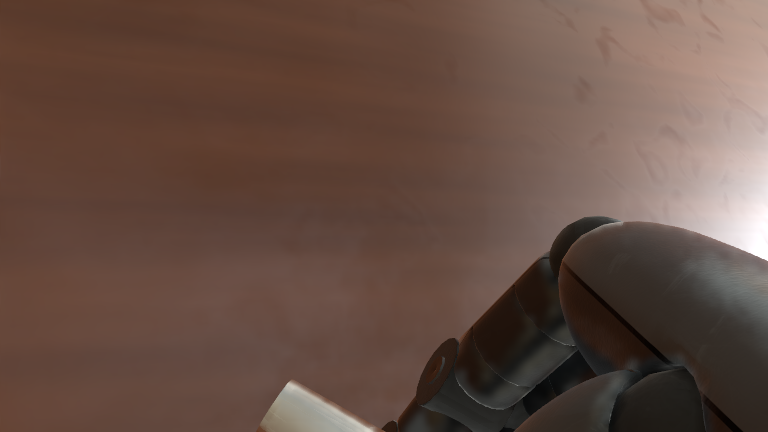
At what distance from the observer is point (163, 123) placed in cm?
23.5

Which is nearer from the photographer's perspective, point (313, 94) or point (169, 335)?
point (169, 335)

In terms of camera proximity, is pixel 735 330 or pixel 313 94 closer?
pixel 735 330

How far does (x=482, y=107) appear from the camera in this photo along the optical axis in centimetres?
31.6

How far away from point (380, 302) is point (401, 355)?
0.063ft

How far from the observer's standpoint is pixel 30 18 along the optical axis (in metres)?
0.231

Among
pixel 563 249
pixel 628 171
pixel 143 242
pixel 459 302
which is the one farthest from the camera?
pixel 628 171

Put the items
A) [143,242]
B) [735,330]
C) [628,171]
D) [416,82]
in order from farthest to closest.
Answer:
1. [628,171]
2. [416,82]
3. [143,242]
4. [735,330]

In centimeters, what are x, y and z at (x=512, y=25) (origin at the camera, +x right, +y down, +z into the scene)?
(6.6, -9.7, 35.9)

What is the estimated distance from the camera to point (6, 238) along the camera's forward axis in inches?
7.63

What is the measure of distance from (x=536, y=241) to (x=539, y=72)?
0.103m

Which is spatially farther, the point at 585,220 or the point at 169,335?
the point at 169,335

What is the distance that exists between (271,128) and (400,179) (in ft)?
0.175

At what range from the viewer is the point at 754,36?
49.1 cm

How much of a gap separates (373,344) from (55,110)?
0.410 ft

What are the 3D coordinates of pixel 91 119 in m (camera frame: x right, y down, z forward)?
(-0.093, -0.031, 0.224)

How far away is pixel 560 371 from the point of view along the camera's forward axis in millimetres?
158

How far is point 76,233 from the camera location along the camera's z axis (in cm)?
20.4

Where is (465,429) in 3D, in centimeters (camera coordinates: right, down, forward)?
(1.8, 4.8, 15.7)

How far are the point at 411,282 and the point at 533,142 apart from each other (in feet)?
0.354

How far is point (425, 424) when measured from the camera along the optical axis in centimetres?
15.8

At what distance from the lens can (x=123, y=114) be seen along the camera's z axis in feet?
0.754

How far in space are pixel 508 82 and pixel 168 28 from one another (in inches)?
6.24
